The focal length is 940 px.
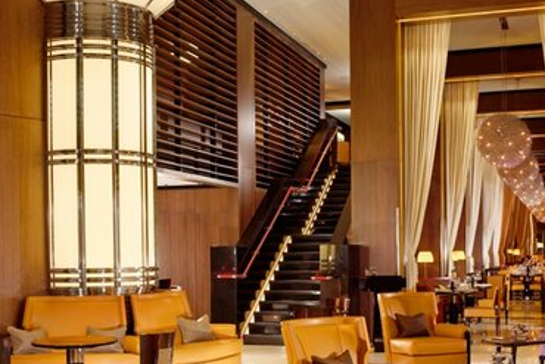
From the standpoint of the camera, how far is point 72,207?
8.74 meters

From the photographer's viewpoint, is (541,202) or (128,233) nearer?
(128,233)

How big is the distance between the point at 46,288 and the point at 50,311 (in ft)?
1.60

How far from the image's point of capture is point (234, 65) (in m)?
14.1

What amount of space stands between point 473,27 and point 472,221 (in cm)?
630

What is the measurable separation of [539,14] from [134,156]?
629 centimetres

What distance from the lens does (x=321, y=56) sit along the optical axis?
61.1 feet

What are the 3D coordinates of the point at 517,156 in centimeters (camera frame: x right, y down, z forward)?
(324, -33, 1260)

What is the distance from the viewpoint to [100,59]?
29.1ft

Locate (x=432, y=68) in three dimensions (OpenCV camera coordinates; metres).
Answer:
(2.13, -1.52, 12.66)

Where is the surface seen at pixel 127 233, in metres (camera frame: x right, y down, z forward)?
(-1.39, 0.50, 9.04)

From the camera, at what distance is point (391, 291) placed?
11846mm

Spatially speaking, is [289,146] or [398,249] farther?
[289,146]

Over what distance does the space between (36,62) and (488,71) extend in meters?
9.68

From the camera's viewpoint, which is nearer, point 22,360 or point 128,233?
point 22,360

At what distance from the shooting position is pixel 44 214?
8.75m

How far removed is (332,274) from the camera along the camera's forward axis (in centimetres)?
1177

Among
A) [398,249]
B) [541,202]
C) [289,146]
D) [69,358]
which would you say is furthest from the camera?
[541,202]

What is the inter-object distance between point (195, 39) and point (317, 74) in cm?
693

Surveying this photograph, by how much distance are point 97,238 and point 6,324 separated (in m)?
1.18

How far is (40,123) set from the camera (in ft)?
28.6

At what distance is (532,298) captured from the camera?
24101mm

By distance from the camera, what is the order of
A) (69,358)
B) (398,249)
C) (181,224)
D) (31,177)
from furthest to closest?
(181,224) → (398,249) → (31,177) → (69,358)
